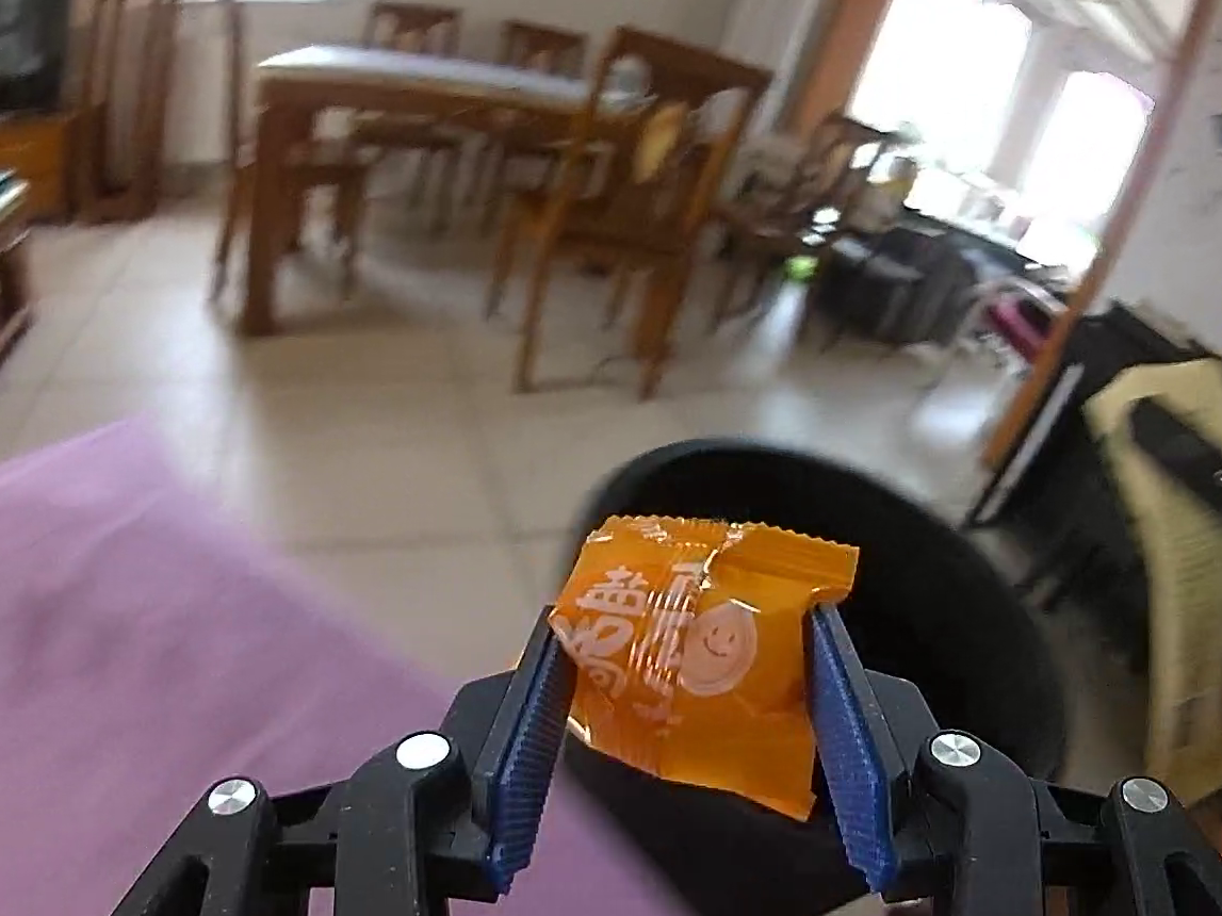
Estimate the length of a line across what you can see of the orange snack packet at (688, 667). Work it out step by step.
Physical size ≈ 4.7 cm
Endpoints: (668, 779), (715, 522)
Size in pixels = sqrt((715 - 668)^2 + (779 - 522)^2) = 261 px
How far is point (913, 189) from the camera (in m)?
2.88
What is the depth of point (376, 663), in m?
0.22
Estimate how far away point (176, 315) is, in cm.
153.5
